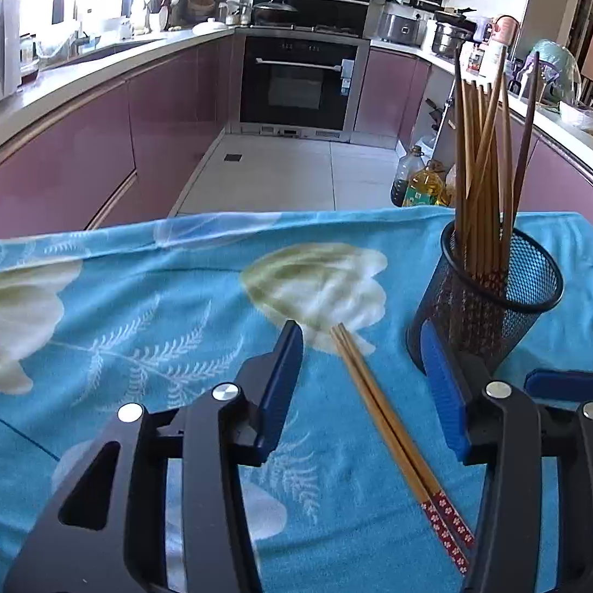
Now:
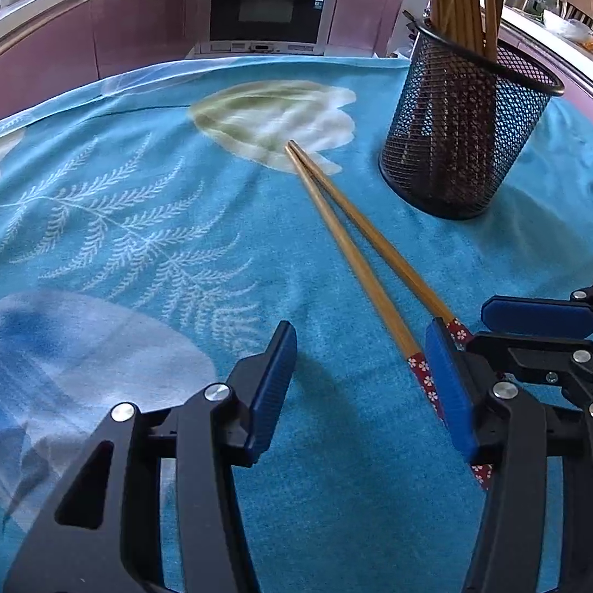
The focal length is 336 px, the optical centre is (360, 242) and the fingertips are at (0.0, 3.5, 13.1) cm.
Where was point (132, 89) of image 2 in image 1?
[185, 243]
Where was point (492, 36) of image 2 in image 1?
[507, 245]
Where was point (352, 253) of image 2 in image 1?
[383, 428]
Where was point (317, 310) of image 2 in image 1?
[357, 471]
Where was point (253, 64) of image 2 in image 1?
[294, 225]
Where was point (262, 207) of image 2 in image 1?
[313, 388]
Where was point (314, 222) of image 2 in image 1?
[355, 402]
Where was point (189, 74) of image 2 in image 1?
[236, 233]
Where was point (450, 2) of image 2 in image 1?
[473, 207]
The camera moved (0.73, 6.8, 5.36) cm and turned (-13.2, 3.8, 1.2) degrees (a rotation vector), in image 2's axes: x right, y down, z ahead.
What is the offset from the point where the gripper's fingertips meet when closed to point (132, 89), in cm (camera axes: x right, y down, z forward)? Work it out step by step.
In image 1: (185, 243)
Lens distortion: too large to triangulate
Depth ≈ 20.6 cm
Right of the camera ≈ -18.7 cm
Down from the camera ≈ -12.6 cm
From the fingertips = (right, down, depth) - fingertips = (-18.7, -12.6, 20.6) - (0.0, 3.5, 13.1) = (-18.7, -16.1, 7.5) cm
Between the fingers? no
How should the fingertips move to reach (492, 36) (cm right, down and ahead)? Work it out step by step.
In image 1: (507, 245)
Lens distortion: too large to triangulate
Depth ≈ 16.8 cm
Right of the camera ≈ 8.2 cm
Down from the camera ≈ -12.8 cm
From the fingertips = (right, down, depth) - fingertips = (8.2, -12.8, 16.8) - (0.0, 3.5, 13.1) = (8.2, -16.3, 3.7) cm
Between the fingers? no
